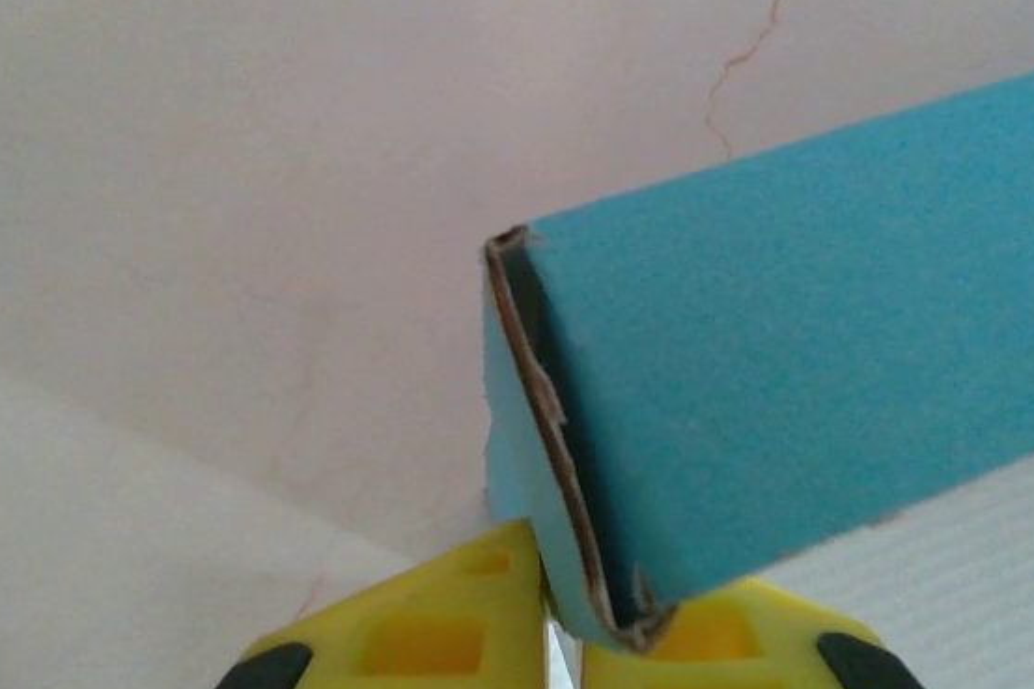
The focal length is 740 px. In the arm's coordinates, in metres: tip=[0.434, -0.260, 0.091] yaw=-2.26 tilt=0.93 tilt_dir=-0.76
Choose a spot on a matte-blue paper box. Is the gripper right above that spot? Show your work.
Matte-blue paper box: at (831, 348)
Spot straight below the gripper: (564, 563)
Offset right in the picture ≈ 0.014 m
Offset up in the picture ≈ 0.008 m
Picture right, in the arm's axes = (cos(yaw), sin(yaw)) = (cos(-2.26), sin(-2.26)) = (-0.636, -0.772)
Picture up, in the arm's axes = (-sin(yaw), cos(yaw)) = (0.772, -0.636)
Move = offset right * picture right + offset up * picture up = 0.014 * (-0.636, -0.772) + 0.008 * (0.772, -0.636) = (-0.003, -0.016) m
Goal = tip + move = (0.434, -0.260) + (-0.003, -0.016) = (0.431, -0.276) m
Distance to move = sqrt((-0.003)^2 + (-0.016)^2) = 0.016 m
Lined up (within 0.02 m)? 0.016 < 0.02, so yes
